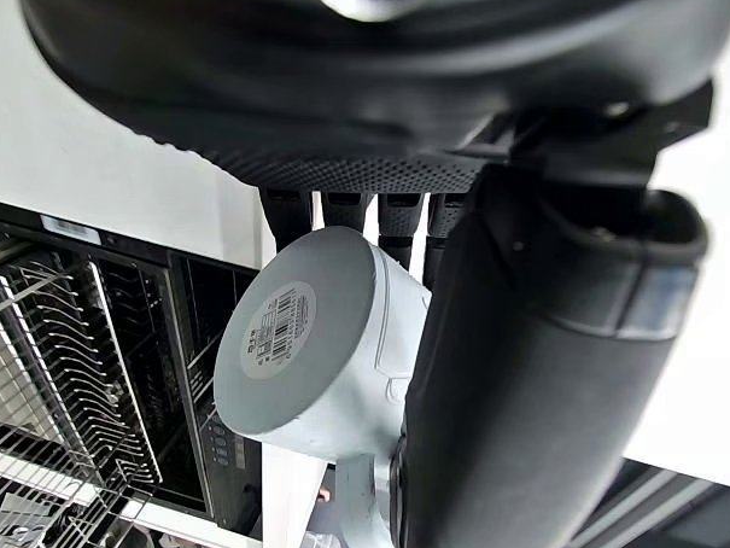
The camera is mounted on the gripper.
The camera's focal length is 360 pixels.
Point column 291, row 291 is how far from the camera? about 11.6 cm
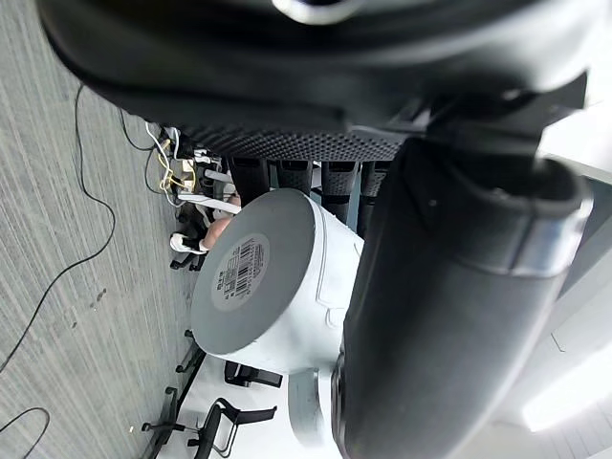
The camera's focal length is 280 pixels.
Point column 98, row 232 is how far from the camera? about 116.5 cm
